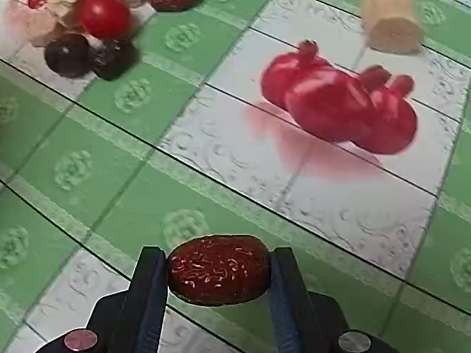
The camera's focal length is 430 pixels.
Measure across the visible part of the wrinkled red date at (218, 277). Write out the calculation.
Physical span ≈ 2.1 cm
Opposite edges: (218, 234), (218, 307)
Span in the image = 307 − 234 = 73 px
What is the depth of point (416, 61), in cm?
23.1
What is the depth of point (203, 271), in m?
0.111
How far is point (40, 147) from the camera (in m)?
0.220
